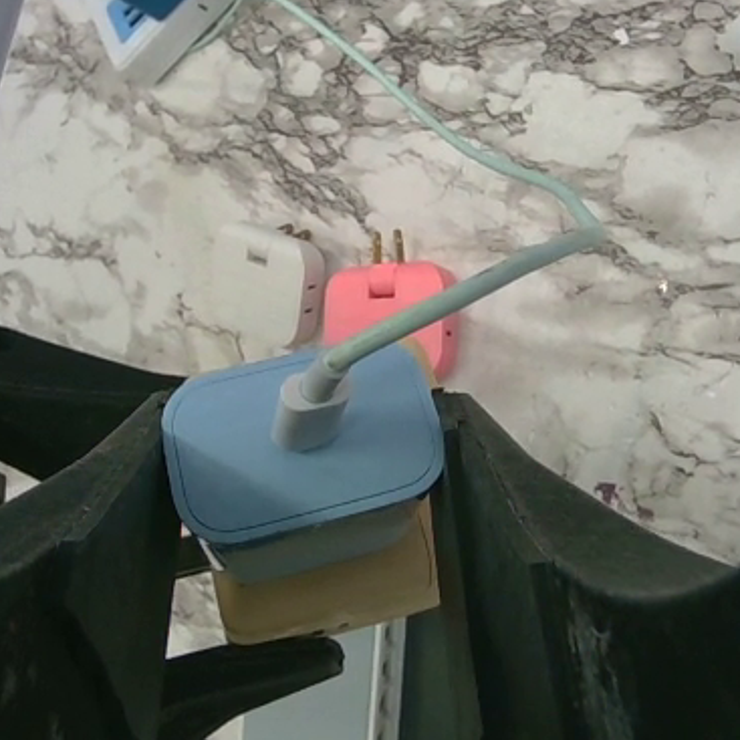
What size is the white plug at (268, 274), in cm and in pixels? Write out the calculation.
Real span ≈ 5.8 cm
Endpoints: (262, 340), (273, 230)
Span in pixels = √((273 - 262)² + (340 - 230)²) = 111 px
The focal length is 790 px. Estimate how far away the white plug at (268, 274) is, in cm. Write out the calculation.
Depth = focal length · real span / span in pixels = 790 · 5.8 / 111 = 41.3 cm
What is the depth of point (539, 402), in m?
0.35
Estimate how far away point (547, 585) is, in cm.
6.5
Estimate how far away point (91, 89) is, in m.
0.54
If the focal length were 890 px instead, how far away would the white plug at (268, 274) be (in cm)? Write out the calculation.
Depth = focal length · real span / span in pixels = 890 · 5.8 / 111 = 46.5 cm
